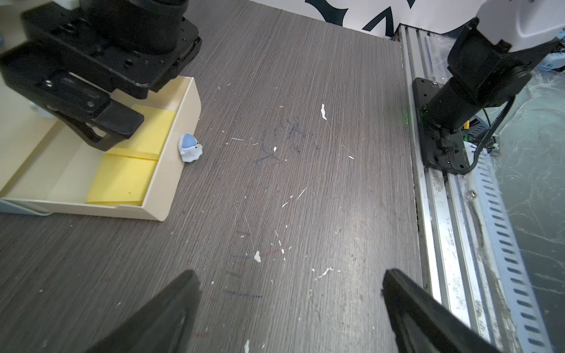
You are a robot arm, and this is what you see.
Estimate, in the real 3D scene, the distance from the tray at (171, 171) to the bird figurine at (190, 148).
A) 0.069 meters
B) 0.032 meters
B

More than 0.01 meters wide: is that true of the bird figurine?
A) No
B) Yes
B

depth of the bird figurine
A) 0.236 meters
B) 0.141 meters
A

